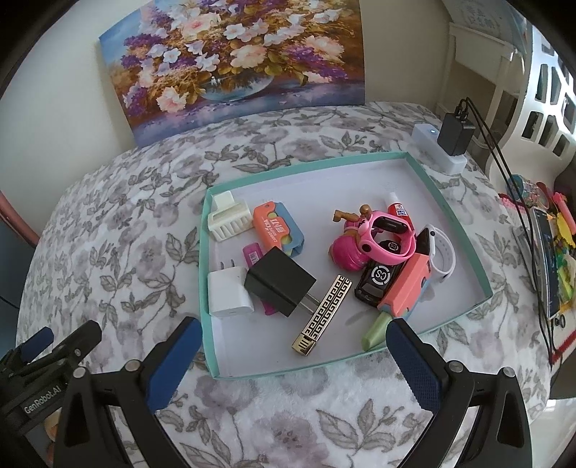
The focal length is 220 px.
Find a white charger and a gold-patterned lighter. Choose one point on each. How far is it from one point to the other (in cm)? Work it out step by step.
White charger: at (230, 291), depth ≈ 20.1 cm
Gold-patterned lighter: at (322, 313), depth ≈ 18.8 cm
Difference in the image plane ≈ 8.6 cm
Depth difference = 20.1 − 18.8 = 1.3 cm
Total distance = √(difference in the image plane² + depth difference²) = √(8.6² + 1.3²) = 8.7 cm
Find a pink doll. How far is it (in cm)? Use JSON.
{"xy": [347, 252], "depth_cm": 19.7}
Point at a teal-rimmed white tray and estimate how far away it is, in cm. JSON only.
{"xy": [384, 183], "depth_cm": 27.9}
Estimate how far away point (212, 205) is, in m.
0.276
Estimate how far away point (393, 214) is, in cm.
23.2
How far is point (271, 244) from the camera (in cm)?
22.5
